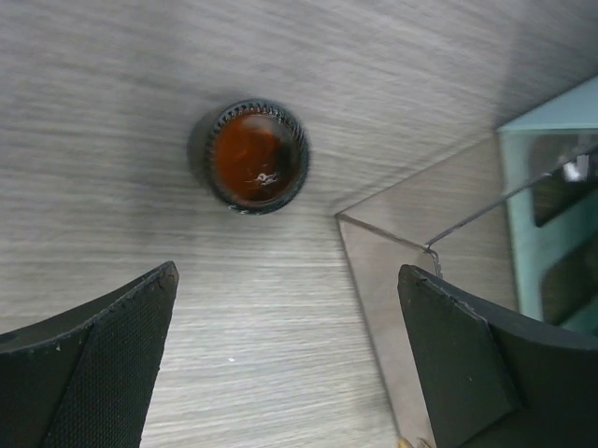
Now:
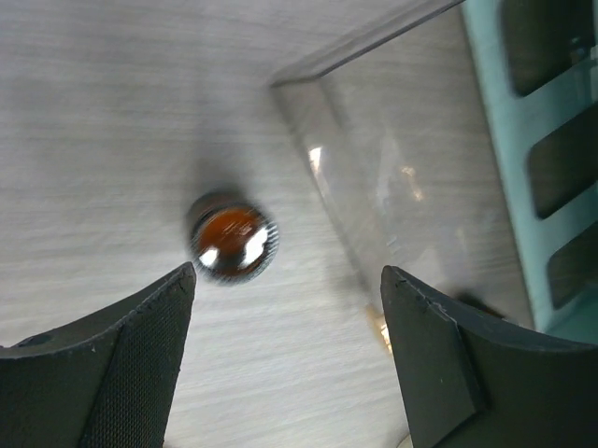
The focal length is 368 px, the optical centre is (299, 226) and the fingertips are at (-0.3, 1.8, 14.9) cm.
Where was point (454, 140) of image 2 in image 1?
[482, 264]
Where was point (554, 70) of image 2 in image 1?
[565, 203]
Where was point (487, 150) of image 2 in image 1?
[508, 273]
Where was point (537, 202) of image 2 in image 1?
[546, 315]
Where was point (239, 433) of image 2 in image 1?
out of view
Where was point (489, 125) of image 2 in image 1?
[512, 250]
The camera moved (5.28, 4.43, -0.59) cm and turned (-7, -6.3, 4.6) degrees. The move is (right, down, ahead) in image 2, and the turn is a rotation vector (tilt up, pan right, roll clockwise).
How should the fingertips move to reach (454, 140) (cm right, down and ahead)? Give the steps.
Same point in image 1: (482, 264)
Lens distortion: small
With the camera's turn undone = (482, 264) rotated by (7, 6.3, -4.6) degrees = (536, 203)
Disparity in x = 536 − 454 = 82 px
Pixels from centre = 536 − 299 = 237 px
Depth = (focal length × move right − pixels from centre × move ahead) / disparity = (368 × 5.28 − 237 × (-0.59)) / 82 = (1943.04 − (-139.83)) / 82 = 2082.87 / 82 = 25.4 cm
Right of the camera = (x − centre x) × depth / focal length = (454 − 299) × 25.4 / 368 = 10.7 cm
Down from the camera = (y − centre y) × depth / focal length = (140 − 226) × 25.4 / 368 = -5.9 cm
Offset = (right, down, depth) − fingertips = (10.7, -5.9, 25.4) − (-0.3, 1.8, 14.9) = (11.0, -7.7, 10.5) cm
If I closed now, would that point be between the fingertips? no
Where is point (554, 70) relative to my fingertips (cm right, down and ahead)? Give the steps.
Same point in image 1: (565, 203)
Lens distortion: small
With the camera's turn undone = (565, 203) rotated by (7, 6.3, -4.6) degrees = (634, 127)
Disparity in x = 634 − 554 = 80 px
Pixels from centre = 634 − 299 = 335 px
Depth = (focal length × move right − pixels from centre × move ahead) / disparity = (368 × 5.28 − 335 × (-0.59)) / 80 = (1943.04 − (-197.65)) / 80 = 2140.69 / 80 = 26.8 cm
Right of the camera ≈ 18.8 cm
Down from the camera ≈ -11.5 cm
Offset = (right, down, depth) − fingertips = (18.8, -11.5, 26.8) − (-0.3, 1.8, 14.9) = (19.1, -13.3, 11.9) cm
If I closed now, would that point be between the fingertips? no
